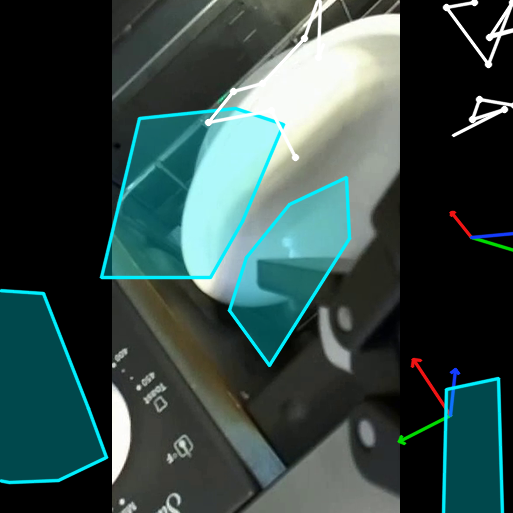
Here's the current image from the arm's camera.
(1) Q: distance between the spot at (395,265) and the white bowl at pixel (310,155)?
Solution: About 20.5 cm, straight-line.
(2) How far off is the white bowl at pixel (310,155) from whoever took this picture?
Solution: 29.5 cm.
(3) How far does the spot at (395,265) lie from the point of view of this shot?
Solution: Close to 9.6 cm.
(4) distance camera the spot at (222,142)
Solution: The camera is 21.1 cm from the spot at (222,142).
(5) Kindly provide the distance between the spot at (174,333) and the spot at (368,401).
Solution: About 12.1 cm.
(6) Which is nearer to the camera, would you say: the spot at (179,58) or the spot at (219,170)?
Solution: The spot at (219,170) is in front.
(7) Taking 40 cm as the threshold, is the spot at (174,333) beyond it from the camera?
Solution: no
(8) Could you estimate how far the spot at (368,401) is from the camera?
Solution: That's 11.1 cm.
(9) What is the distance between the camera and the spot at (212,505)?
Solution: 19.6 cm.
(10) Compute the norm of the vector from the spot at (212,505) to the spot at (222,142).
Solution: ~11.2 cm
